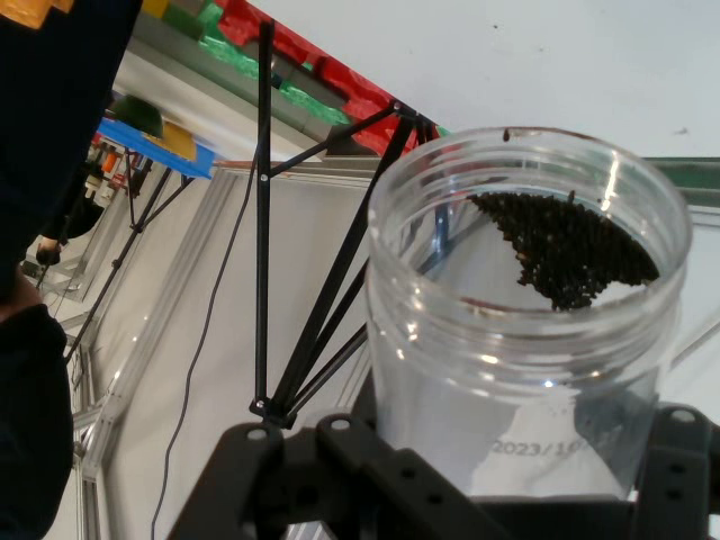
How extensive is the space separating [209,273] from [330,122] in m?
1.30

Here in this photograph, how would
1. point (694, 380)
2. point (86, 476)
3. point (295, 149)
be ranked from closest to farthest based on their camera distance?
point (694, 380), point (295, 149), point (86, 476)

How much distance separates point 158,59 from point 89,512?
1.70m

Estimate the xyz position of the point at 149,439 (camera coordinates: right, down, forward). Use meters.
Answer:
(-0.656, 0.528, 2.137)

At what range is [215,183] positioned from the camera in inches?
103.51

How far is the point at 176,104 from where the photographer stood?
1.35m

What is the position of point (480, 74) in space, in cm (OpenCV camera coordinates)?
(9.9, -16.0, 55.9)

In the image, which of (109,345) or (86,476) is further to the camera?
(109,345)

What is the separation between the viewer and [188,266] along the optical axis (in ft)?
8.48

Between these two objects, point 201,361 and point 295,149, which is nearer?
point 295,149

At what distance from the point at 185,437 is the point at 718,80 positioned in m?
1.73

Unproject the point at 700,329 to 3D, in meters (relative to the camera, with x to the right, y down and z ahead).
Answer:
(0.336, 0.058, 0.677)

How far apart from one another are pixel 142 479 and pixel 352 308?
116.7 centimetres

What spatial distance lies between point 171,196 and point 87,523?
1.27 meters

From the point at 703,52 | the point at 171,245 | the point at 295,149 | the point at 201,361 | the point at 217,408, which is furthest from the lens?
the point at 171,245

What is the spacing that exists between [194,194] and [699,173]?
7.707 feet

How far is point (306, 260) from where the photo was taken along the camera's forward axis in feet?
5.46

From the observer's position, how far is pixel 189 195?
2.83 meters

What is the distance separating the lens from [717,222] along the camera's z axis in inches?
26.46

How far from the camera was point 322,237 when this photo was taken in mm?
1643

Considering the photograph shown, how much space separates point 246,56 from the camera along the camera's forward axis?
3.338 ft

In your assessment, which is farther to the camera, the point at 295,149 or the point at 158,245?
the point at 158,245

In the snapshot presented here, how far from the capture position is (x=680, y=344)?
0.69m
